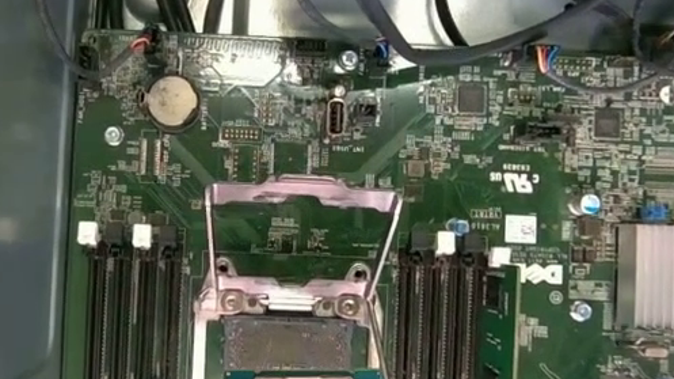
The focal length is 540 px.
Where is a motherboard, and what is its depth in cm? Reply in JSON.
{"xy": [505, 204], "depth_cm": 22.2}
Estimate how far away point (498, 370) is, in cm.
19.8
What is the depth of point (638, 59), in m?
0.216
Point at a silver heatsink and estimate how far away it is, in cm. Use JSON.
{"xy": [661, 257], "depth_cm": 21.5}
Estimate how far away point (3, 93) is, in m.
0.161
